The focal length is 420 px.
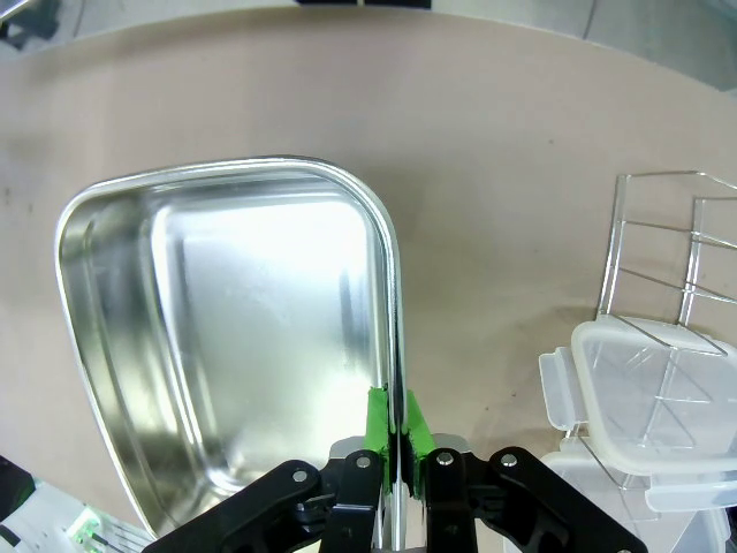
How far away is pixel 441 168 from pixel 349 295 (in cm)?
12.0

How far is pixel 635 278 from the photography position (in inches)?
11.81

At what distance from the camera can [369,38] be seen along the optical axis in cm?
28.8

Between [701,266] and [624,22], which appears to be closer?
[701,266]

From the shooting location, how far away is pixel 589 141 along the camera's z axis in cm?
28.4

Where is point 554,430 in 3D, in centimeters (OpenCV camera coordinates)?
(16.8, 12.8, 33.6)

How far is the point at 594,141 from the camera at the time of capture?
283 mm

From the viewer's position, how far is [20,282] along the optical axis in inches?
14.87

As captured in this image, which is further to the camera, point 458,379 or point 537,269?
point 458,379

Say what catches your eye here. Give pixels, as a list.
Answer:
- wire rack (679, 248)

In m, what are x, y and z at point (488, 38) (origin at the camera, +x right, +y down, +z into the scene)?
(0.094, -0.197, 0.277)

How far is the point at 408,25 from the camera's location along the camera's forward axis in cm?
28.2

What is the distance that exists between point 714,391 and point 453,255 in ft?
1.027

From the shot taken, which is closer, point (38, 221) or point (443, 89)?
point (443, 89)

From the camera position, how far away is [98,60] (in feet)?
1.031

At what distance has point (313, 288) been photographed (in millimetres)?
278

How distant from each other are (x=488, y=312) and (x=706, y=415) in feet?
0.906

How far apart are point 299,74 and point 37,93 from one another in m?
0.330
